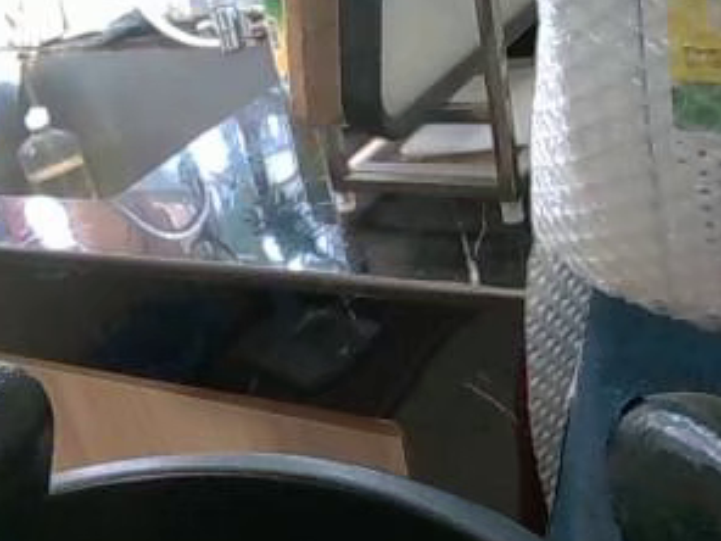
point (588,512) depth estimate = 17 inches
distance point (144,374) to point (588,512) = 12 inches
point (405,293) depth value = 19 inches
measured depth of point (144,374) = 25 inches
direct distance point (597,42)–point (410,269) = 9 inches
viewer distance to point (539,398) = 18 inches
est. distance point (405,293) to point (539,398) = 3 inches
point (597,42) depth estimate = 11 inches
